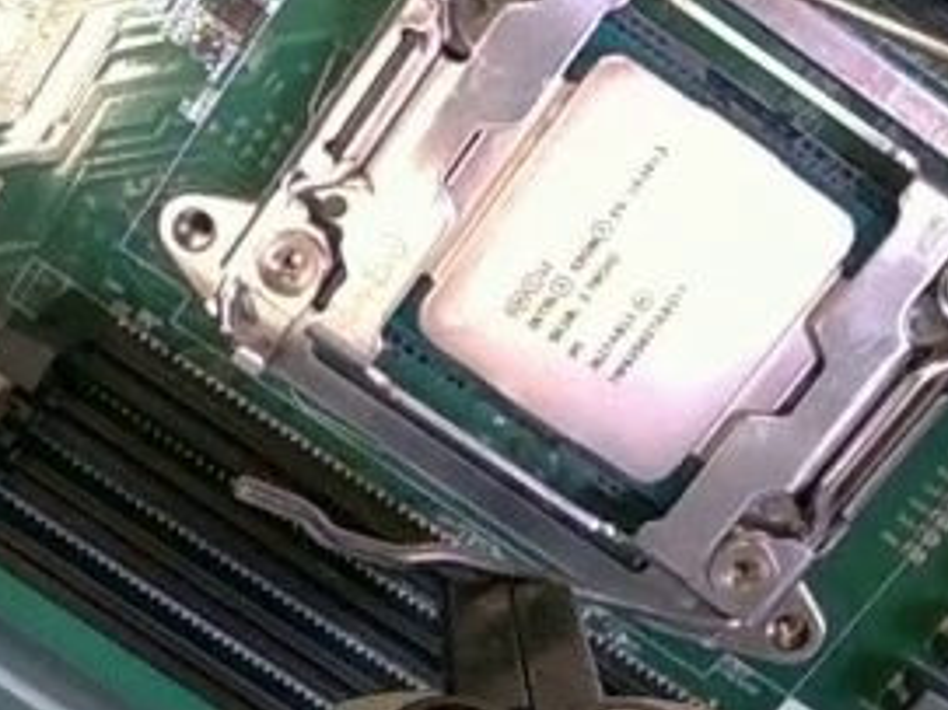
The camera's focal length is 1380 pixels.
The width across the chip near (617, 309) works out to 37 millimetres.
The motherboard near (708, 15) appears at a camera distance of 160 millimetres.
